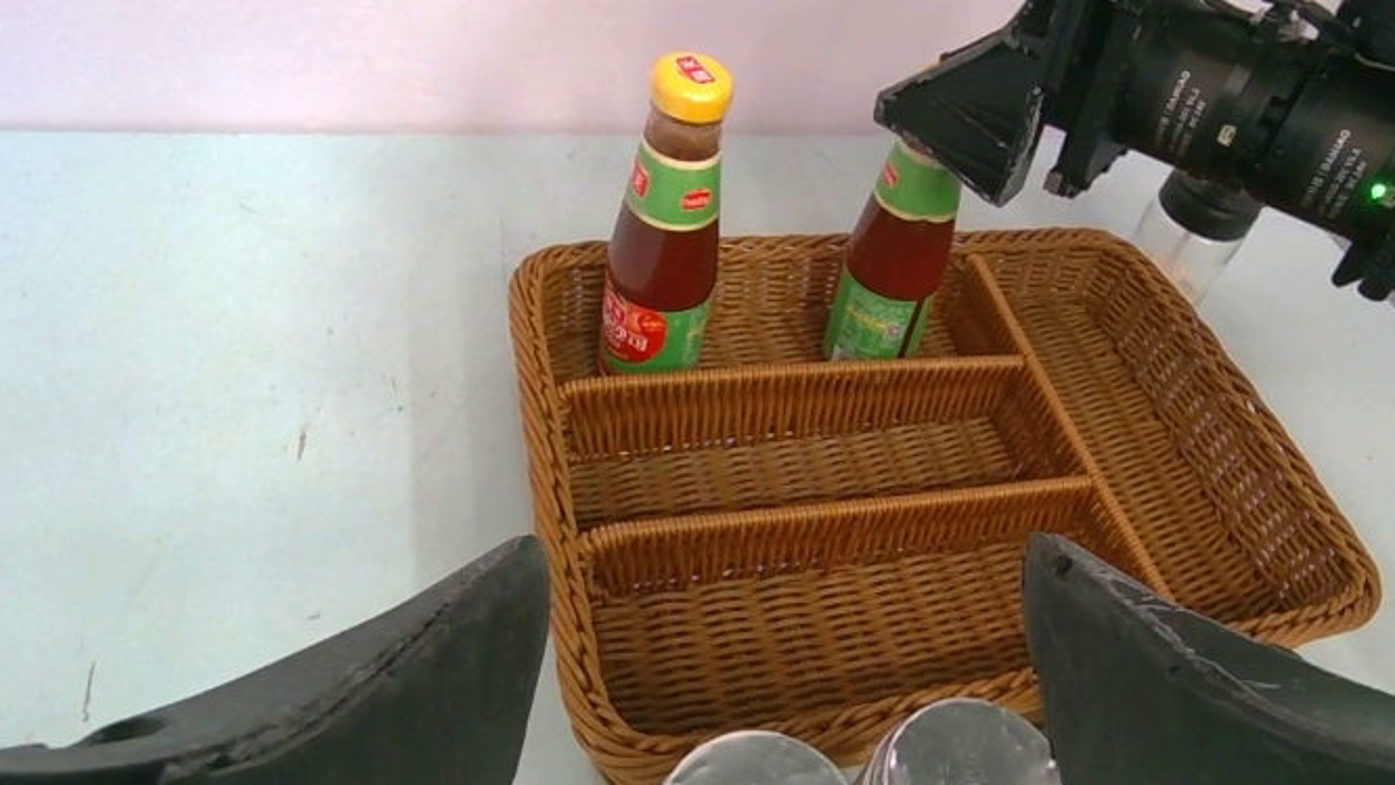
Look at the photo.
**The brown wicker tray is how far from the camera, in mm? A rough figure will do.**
393 mm.

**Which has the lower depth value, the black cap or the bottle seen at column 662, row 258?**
The bottle.

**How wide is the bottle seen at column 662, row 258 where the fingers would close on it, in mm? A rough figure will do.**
42 mm.

